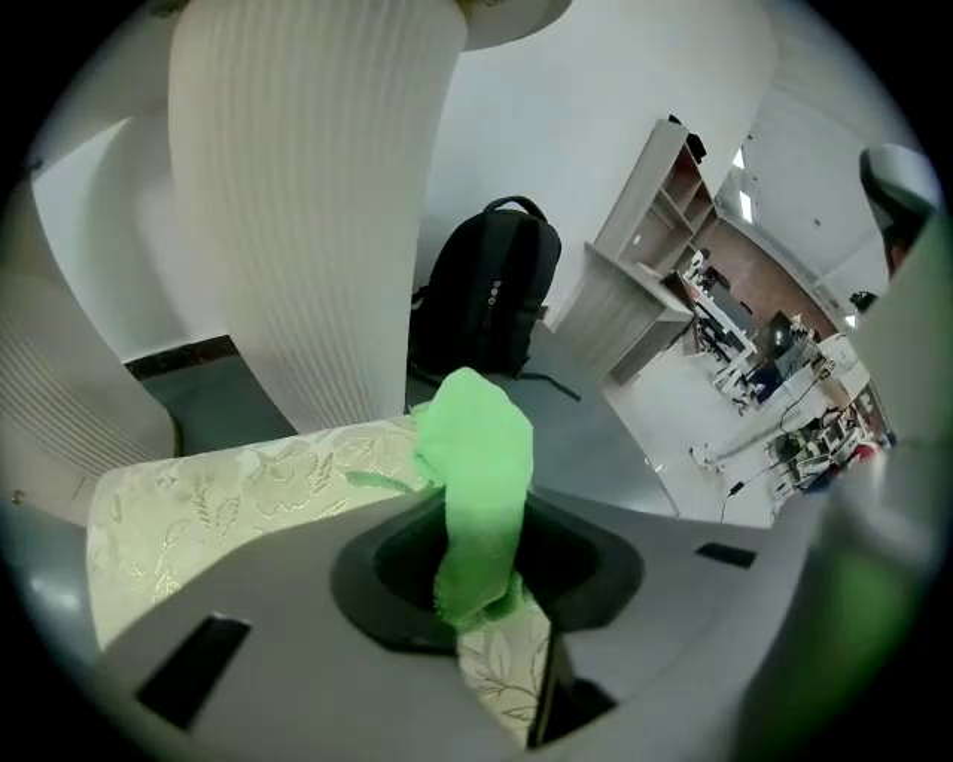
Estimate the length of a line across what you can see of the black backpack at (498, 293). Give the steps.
Actual size ≈ 30.2 cm
Endpoints: (428, 284), (543, 299)
Apparent size = √((543 - 428)² + (299 - 284)²) = 116 px
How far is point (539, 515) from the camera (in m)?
0.078
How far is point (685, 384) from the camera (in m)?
1.741
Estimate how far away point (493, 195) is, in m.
0.534
